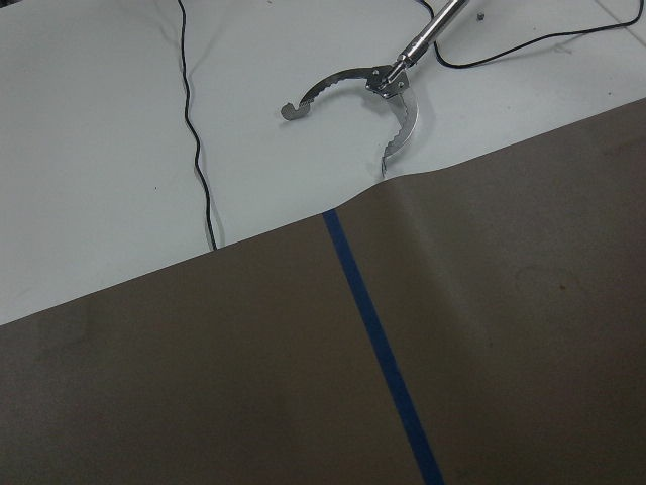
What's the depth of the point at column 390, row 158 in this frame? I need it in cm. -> 50.8
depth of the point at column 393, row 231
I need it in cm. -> 33.6
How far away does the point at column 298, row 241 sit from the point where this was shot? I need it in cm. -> 34.7
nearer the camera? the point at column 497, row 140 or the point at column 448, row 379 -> point at column 448, row 379
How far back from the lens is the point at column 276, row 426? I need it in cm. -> 28.5
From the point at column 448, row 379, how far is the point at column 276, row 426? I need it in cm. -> 10.8
